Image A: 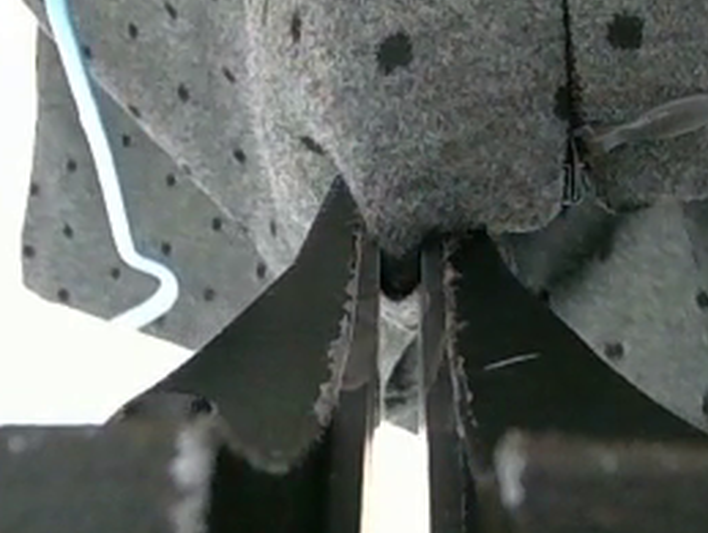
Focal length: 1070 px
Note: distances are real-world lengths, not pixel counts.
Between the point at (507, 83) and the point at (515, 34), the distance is 0.7 centimeters.
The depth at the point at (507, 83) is 14.6 centimeters.
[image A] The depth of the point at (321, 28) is 15.5 centimeters.
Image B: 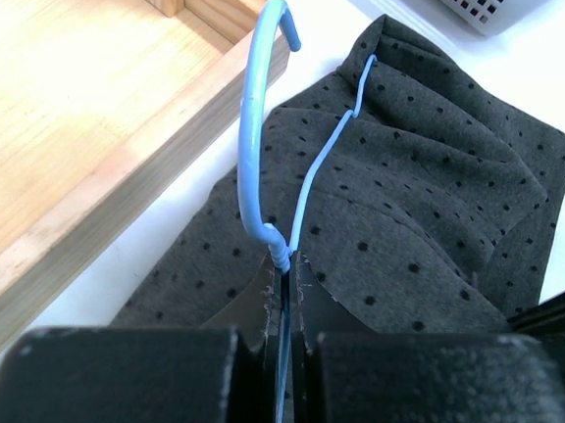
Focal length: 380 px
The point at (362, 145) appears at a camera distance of 25.8 centimeters.
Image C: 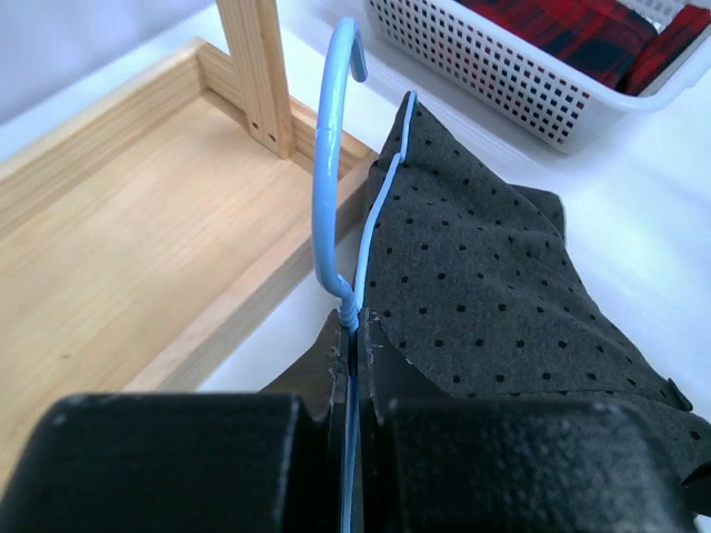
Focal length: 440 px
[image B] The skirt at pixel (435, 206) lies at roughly 24.0 centimeters from the camera.
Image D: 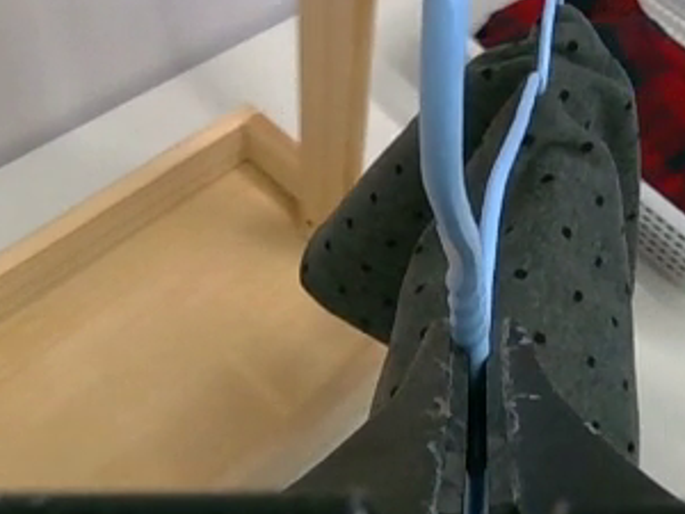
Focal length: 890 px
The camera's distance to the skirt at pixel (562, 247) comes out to 28.6 centimeters.
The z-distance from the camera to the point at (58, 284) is 66.4 centimeters.
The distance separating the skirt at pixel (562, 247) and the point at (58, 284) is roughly 46.3 centimeters.
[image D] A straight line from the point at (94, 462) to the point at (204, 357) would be 9.6 centimeters long.
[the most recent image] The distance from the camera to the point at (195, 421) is 61.5 centimeters.
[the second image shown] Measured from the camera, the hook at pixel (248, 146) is 8.9 centimeters away.
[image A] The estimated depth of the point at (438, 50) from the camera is 14.8 centimeters.
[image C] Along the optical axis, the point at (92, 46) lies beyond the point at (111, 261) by 9.6 centimeters.
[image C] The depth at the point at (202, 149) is 41.4 centimeters.
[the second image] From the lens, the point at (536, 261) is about 25.4 centimeters away.
